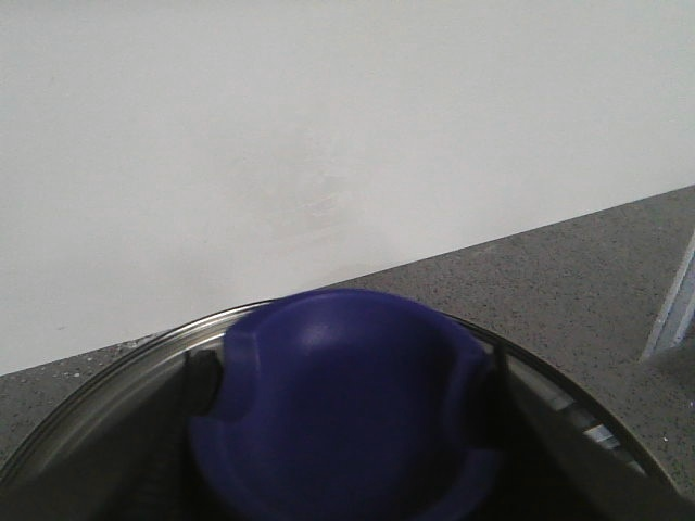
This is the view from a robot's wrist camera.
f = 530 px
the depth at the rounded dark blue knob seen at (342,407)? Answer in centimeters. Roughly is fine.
11
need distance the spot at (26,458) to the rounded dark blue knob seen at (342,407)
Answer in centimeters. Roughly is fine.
9
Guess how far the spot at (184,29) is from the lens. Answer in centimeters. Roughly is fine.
30
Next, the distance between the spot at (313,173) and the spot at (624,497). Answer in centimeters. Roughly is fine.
33
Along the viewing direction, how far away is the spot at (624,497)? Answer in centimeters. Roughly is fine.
7
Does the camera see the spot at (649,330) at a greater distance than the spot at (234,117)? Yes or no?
yes
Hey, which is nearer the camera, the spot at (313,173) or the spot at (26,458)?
spot at (26,458)
